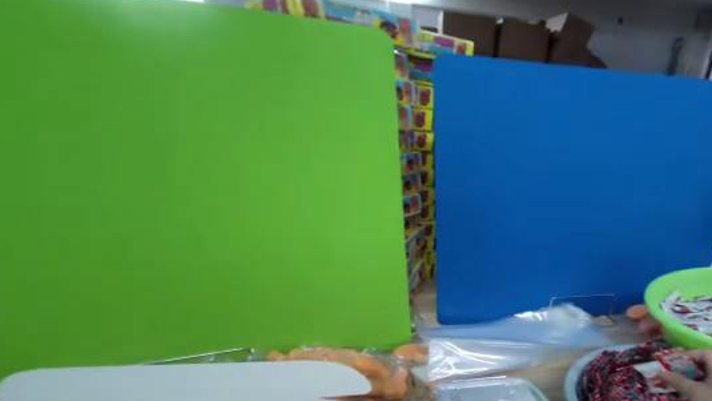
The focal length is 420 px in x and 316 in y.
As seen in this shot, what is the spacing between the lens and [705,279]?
0.571 m

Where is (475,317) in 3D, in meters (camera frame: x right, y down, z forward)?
(0.216, 0.299, 0.767)

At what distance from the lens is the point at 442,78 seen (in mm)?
669

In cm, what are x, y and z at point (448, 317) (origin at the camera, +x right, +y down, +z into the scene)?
(16.5, 30.1, 78.4)

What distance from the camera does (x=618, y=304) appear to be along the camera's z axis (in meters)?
0.756

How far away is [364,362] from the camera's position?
2.043 ft

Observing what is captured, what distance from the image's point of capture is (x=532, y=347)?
65.4 cm

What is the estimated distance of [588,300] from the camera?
751mm

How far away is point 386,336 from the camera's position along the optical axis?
68.9 centimetres

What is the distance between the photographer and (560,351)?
2.112 feet

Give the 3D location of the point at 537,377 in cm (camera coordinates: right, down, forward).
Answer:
(28.2, 38.7, 59.0)

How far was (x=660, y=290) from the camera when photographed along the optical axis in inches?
21.88
